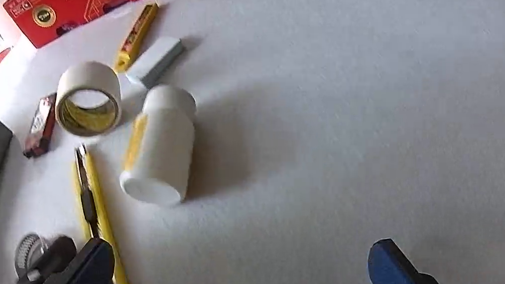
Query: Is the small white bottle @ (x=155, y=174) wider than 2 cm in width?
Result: yes
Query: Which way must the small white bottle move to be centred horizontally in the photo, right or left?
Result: right
